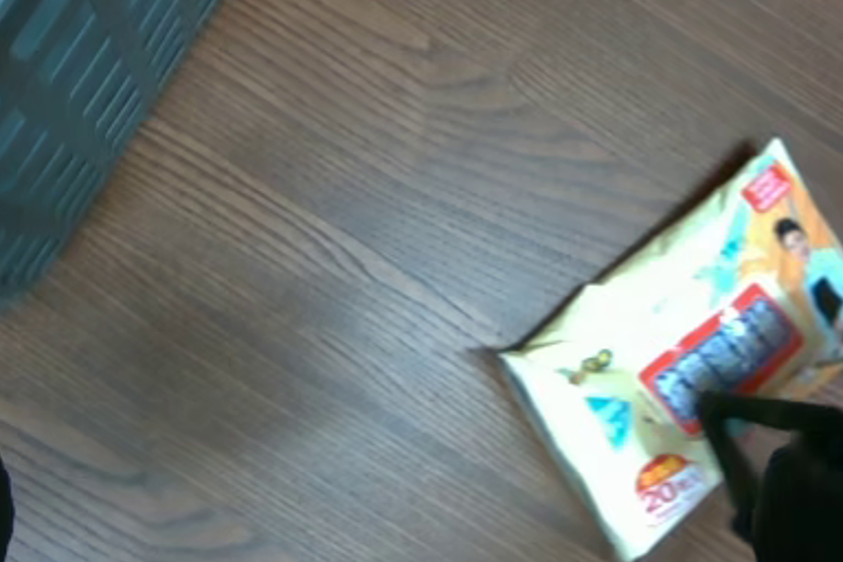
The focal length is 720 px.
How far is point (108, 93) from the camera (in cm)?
26.6
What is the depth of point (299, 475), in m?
0.381
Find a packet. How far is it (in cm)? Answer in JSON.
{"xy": [732, 310], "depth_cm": 39.0}
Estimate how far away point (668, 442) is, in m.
0.385
